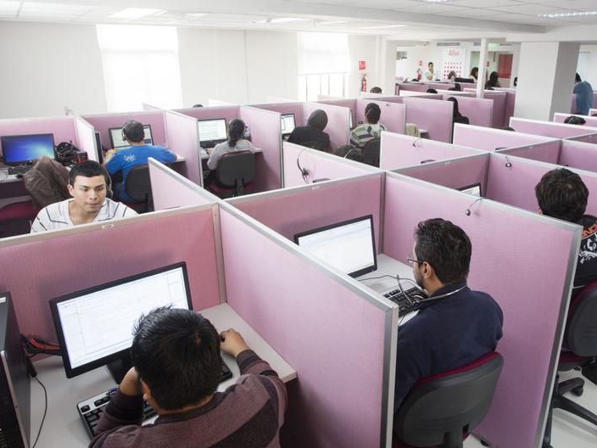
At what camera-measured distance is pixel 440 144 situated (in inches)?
120

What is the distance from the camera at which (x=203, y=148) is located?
519cm

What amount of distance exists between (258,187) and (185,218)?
3288mm

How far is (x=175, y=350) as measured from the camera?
102 cm

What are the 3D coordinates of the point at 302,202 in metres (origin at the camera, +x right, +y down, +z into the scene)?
(0.02, -0.10, 2.20)

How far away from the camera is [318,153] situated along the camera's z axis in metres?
2.85

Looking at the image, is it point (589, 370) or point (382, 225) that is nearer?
point (589, 370)

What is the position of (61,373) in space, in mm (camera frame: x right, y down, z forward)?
(-807, 513, 1650)

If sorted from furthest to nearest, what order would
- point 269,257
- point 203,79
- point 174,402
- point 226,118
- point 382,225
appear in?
point 203,79 > point 226,118 > point 382,225 > point 269,257 > point 174,402

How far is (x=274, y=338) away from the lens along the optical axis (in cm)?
170

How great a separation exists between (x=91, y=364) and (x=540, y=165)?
2365mm

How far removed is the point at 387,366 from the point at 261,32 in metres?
9.14

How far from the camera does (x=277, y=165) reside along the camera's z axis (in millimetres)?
4808

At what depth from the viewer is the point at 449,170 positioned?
259 cm

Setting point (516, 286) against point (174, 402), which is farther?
point (516, 286)

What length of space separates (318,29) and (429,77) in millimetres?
4269

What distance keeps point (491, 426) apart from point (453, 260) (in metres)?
1.04

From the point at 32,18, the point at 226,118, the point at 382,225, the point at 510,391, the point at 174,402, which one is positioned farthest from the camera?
the point at 32,18

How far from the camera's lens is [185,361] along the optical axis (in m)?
1.02

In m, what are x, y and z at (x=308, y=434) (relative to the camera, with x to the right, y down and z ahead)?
(0.04, 0.71, 1.55)

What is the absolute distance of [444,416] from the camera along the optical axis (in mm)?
1328

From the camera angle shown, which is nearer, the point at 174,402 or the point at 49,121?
the point at 174,402

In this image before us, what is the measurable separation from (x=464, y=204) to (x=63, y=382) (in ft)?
5.52
